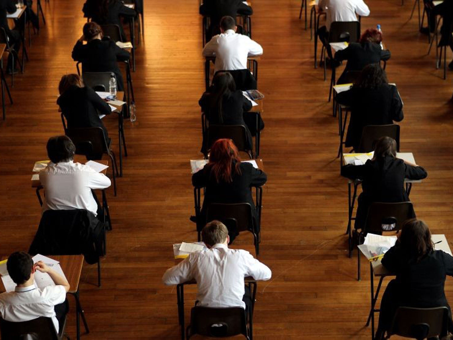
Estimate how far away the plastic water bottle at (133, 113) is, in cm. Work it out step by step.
Edge pixels: (132, 102), (133, 122)
Physical size ≈ 23.2 cm
Apparent size = √((133 − 132)² + (122 − 102)²) = 20 px
Focal length ≈ 710 px
Distance = focal length × physical size ÷ apparent size = 710 × 23.2 ÷ 20 = 823.6 cm
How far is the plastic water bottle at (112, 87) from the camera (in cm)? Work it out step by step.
Edge pixels: (112, 73), (113, 99)
Physical size ≈ 29.0 cm
Apparent size = √((113 − 112)² + (99 − 73)²) = 26 px
Distance = focal length × physical size ÷ apparent size = 710 × 29.0 ÷ 26 = 791.9 cm
